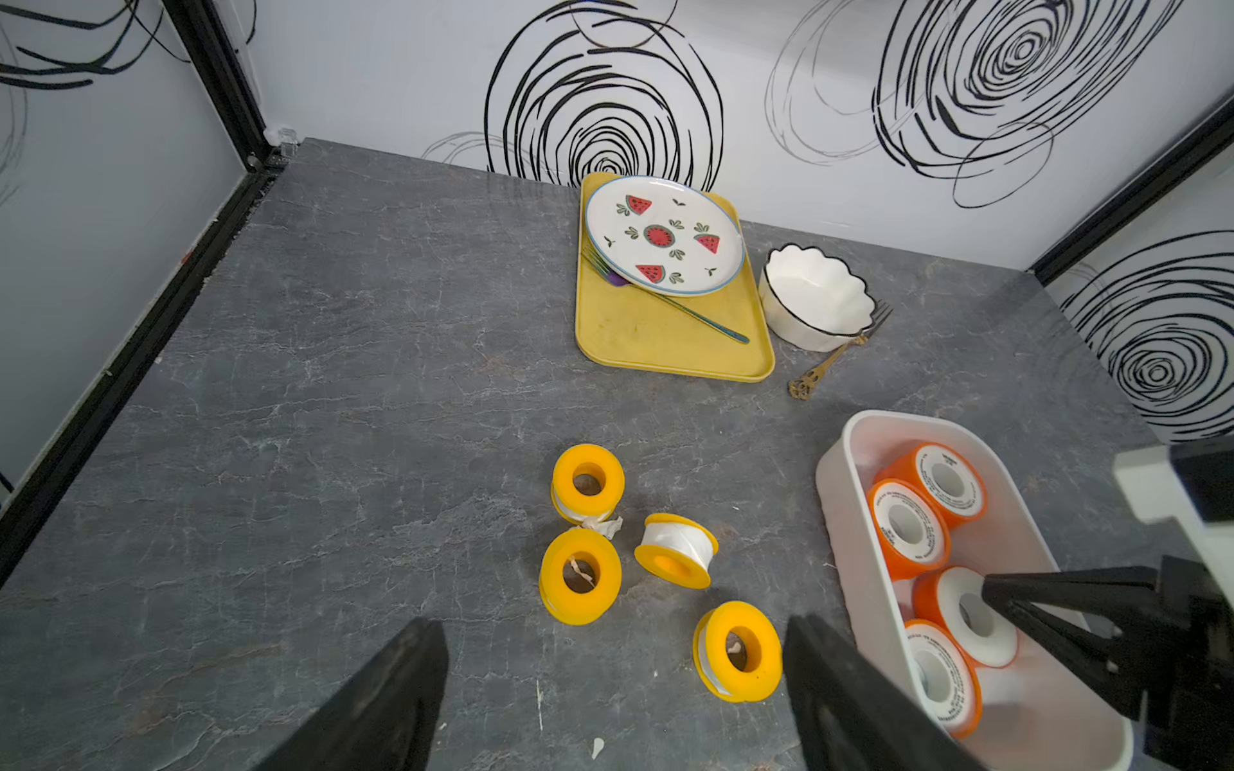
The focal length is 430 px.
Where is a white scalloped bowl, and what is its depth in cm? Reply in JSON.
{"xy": [816, 301], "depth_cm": 54.7}
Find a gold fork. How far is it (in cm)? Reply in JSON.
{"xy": [803, 387], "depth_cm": 47.6}
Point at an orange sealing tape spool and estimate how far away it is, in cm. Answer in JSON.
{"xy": [914, 539], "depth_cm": 34.8}
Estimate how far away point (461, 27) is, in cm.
47.3
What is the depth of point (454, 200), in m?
0.522
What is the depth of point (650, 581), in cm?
33.8
